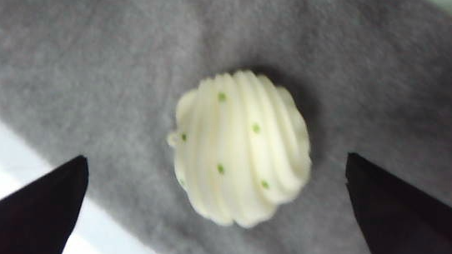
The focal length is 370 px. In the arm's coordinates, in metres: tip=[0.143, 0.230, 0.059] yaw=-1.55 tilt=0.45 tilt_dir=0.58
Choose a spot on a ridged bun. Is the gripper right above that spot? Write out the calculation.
Ridged bun: pixel (243, 146)
Spot straight below the gripper: (227, 159)
Gap right in the picture ~ 0.005 m
Gap up in the picture ~ 0.005 m
Picture right, in the arm's axes = (cos(yaw), sin(yaw)) = (cos(-1.55), sin(-1.55)) = (0.021, -1.000)
Picture up, in the arm's axes = (-sin(yaw), cos(yaw)) = (1.000, 0.021)
Move = gap right * picture right + gap up * picture up = 0.005 * (0.021, -1.000) + 0.005 * (1.000, 0.021) = (0.005, -0.005) m
Goal = tip + move = (0.143, 0.230) + (0.005, -0.005) = (0.148, 0.225) m
Distance to move = sqrt(0.005**2 + (-0.005)**2) = 0.007 m
Lined up (within 0.02 m)? 0.007 < 0.02, so yes
